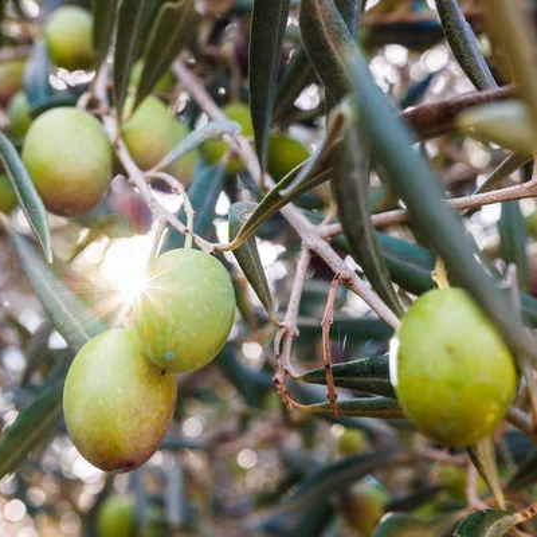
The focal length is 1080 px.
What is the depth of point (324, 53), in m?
0.18
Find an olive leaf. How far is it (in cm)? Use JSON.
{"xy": [443, 222], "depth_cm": 12.8}
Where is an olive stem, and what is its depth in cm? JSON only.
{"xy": [287, 210], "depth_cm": 20.8}
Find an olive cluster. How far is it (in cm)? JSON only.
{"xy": [147, 361], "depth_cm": 17.3}
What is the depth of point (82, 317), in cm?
20.4
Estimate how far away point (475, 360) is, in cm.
14.1
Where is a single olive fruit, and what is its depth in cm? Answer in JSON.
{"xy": [453, 368], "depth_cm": 14.1}
